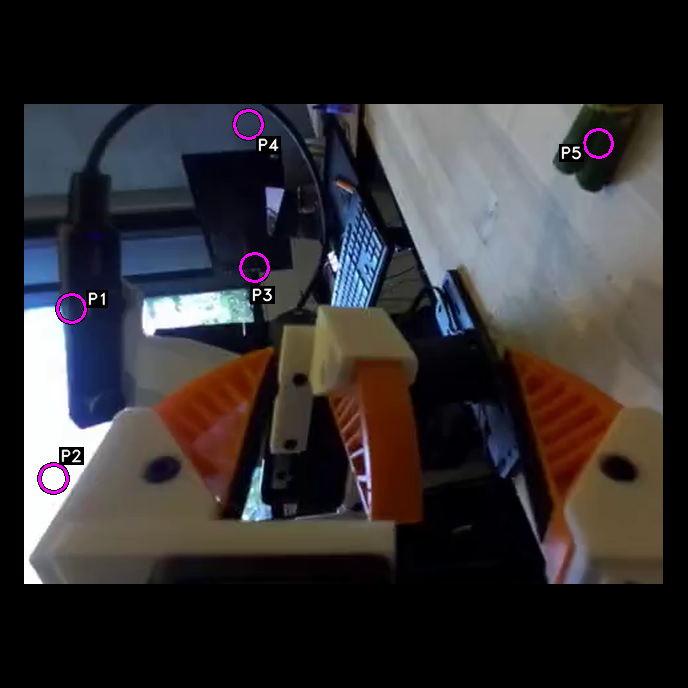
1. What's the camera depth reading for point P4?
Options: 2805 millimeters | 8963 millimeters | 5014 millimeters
2805 millimeters
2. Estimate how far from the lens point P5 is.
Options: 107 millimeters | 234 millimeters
234 millimeters
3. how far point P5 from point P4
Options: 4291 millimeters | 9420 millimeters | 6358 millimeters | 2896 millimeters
2896 millimeters
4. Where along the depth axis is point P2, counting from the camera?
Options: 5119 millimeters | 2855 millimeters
2855 millimeters
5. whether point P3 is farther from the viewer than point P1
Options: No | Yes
Yes
